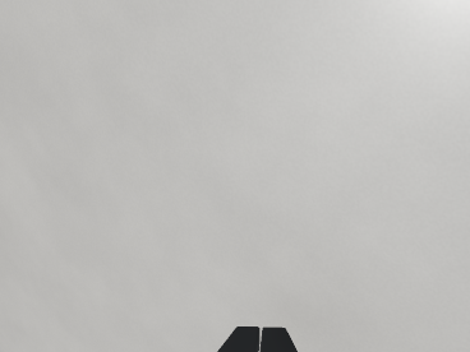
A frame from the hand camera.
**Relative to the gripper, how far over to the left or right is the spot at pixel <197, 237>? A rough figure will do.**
Left 0.02 metres

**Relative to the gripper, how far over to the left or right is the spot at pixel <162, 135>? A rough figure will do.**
Left 0.03 metres

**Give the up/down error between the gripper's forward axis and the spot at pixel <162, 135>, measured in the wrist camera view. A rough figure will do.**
Up 0.06 metres

